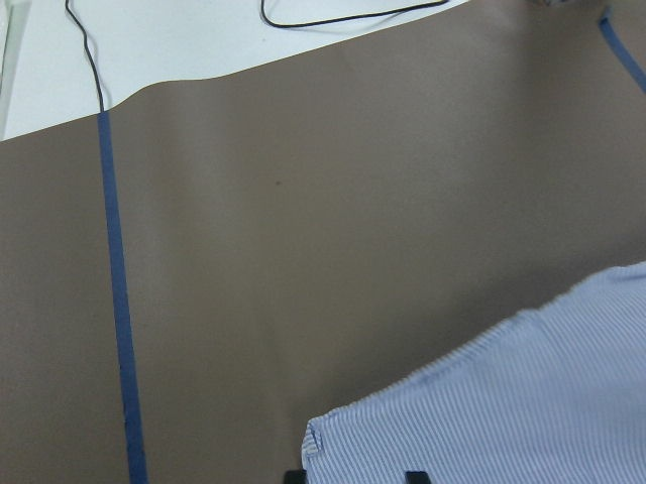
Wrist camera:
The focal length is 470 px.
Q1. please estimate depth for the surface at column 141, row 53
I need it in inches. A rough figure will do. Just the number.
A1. 22

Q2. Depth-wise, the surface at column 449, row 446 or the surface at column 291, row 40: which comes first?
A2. surface at column 449, row 446

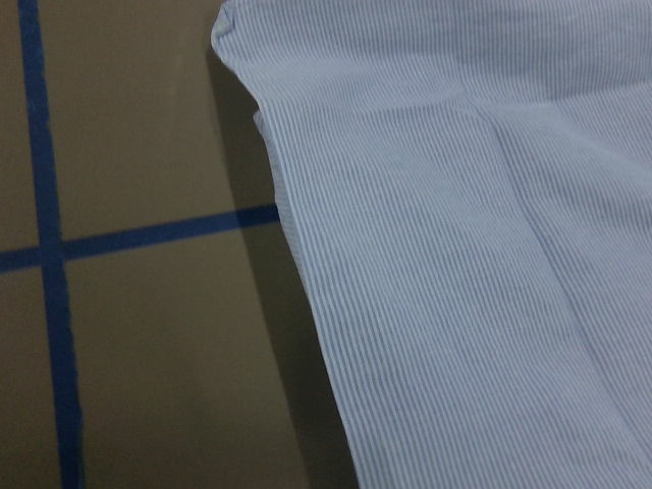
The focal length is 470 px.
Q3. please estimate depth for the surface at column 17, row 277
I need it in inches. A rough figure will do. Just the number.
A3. 8

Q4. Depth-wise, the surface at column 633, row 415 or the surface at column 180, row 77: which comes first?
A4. surface at column 633, row 415

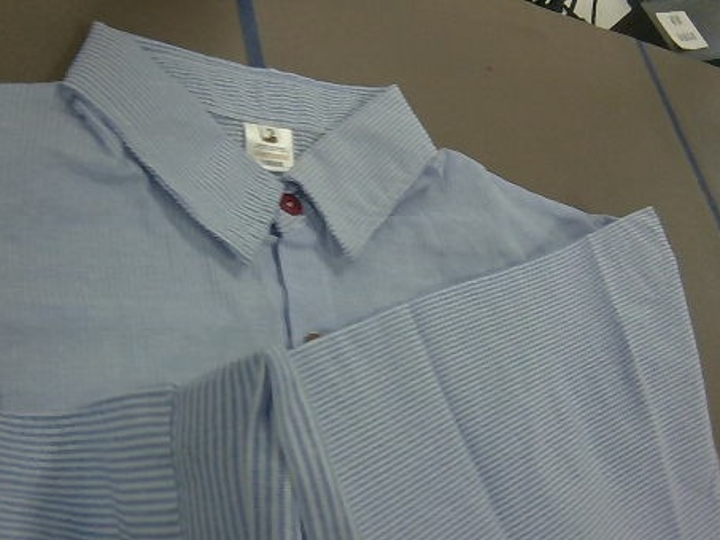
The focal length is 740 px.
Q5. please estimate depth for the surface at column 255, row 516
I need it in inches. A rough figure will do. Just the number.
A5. 7

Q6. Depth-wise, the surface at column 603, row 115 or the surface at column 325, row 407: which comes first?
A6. surface at column 325, row 407

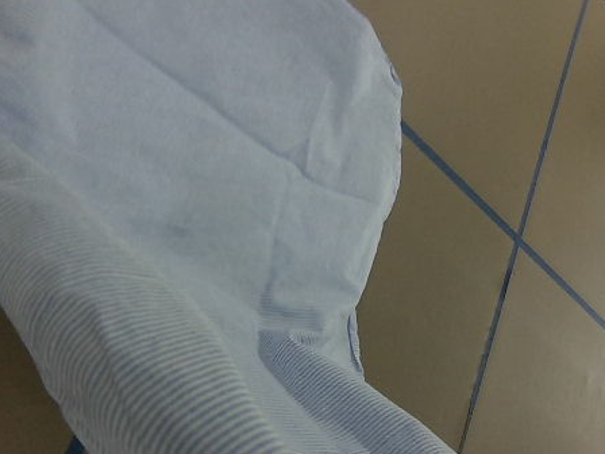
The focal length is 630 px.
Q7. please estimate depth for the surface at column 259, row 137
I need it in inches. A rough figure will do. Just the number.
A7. 17

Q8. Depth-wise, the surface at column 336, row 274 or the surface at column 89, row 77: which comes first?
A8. surface at column 89, row 77

